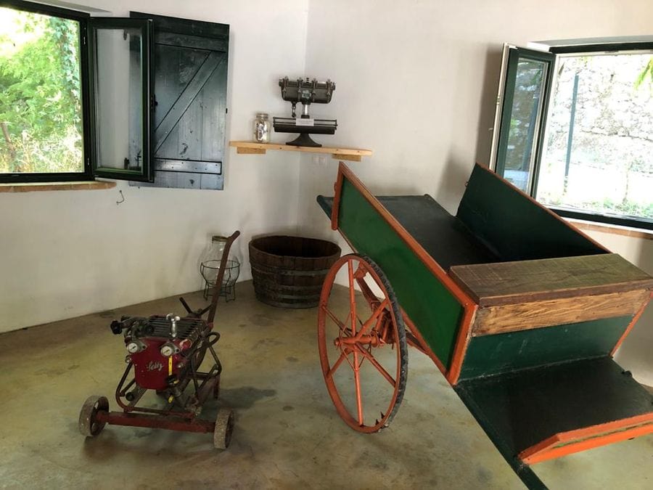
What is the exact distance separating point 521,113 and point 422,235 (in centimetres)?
136

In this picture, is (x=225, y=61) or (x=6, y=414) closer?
(x=6, y=414)

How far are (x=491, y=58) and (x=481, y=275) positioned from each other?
232cm

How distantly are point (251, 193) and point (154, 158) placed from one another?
0.96 m

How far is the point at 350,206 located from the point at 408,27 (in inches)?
77.2

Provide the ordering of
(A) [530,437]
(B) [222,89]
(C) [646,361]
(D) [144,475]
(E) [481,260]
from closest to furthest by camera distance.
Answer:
(A) [530,437]
(D) [144,475]
(E) [481,260]
(C) [646,361]
(B) [222,89]

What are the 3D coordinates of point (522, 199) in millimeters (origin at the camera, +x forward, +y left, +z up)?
(2438, -1003, 231)

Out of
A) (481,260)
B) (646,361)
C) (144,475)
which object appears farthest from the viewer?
(646,361)

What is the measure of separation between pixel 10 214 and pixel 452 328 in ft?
9.16

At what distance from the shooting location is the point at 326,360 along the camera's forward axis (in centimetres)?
263

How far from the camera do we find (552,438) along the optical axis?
4.40 feet

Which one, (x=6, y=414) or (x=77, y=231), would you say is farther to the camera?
(x=77, y=231)

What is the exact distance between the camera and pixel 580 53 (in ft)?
10.4

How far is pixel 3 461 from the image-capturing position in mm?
2006

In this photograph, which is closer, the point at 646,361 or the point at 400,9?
the point at 646,361

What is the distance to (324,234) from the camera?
14.5 feet

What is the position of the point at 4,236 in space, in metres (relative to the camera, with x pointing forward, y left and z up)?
(2.97, 2.01, 0.05)

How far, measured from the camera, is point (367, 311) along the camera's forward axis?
400 centimetres

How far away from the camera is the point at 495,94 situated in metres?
3.42

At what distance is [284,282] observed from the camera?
373 centimetres

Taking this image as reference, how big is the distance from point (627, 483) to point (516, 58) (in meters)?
2.48

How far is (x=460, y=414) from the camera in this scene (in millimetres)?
2592

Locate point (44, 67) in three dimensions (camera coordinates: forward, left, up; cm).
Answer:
(304, 180, 113)
